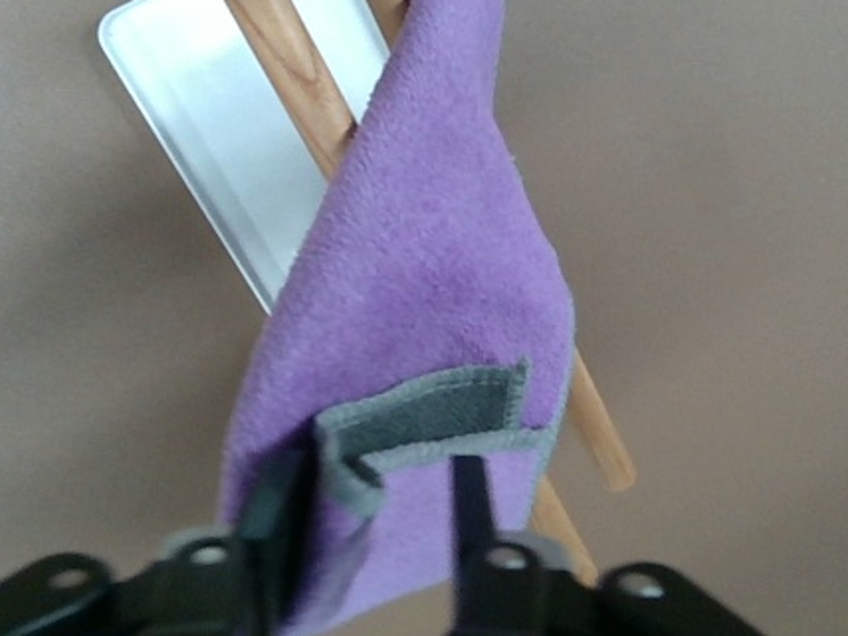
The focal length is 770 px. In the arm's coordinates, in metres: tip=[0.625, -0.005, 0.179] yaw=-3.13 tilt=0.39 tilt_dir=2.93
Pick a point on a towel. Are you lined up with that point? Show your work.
Towel: pixel (421, 327)
Where the gripper would land: (378, 526)
Offset right in the picture ~ 0.012 m
Offset up in the picture ~ 0.042 m
Picture right, in the arm's axes = (cos(yaw), sin(yaw)) = (cos(-3.13), sin(-3.13)) = (-1.000, -0.012)
Picture up, in the arm's axes = (-sin(yaw), cos(yaw)) = (0.012, -1.000)
Move = offset right * picture right + offset up * picture up = 0.012 * (-1.000, -0.012) + 0.042 * (0.012, -1.000) = (-0.011, -0.042) m
Target = tip + move = (0.625, -0.005) + (-0.011, -0.042) = (0.614, -0.047) m
Length of the move = sqrt((-0.011)**2 + (-0.042)**2) = 0.043 m
Lined up (within 0.02 m)? 0.043 >= 0.02, so no
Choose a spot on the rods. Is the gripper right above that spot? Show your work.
Rods: pixel (280, 28)
Where the gripper would land: (378, 526)
Offset right in the picture ~ -0.006 m
Offset up in the picture ~ 0.108 m
Picture right, in the arm's axes = (cos(yaw), sin(yaw)) = (cos(-3.13), sin(-3.13)) = (-1.000, -0.012)
Picture up, in the arm's axes = (-sin(yaw), cos(yaw)) = (0.012, -1.000)
Move = offset right * picture right + offset up * picture up = -0.006 * (-1.000, -0.012) + 0.108 * (0.012, -1.000) = (0.007, -0.108) m
Target = tip + move = (0.625, -0.005) + (0.007, -0.108) = (0.632, -0.113) m
Length of the move = sqrt(0.007**2 + (-0.108)**2) = 0.108 m
Lined up (within 0.02 m)? 0.108 >= 0.02, so no
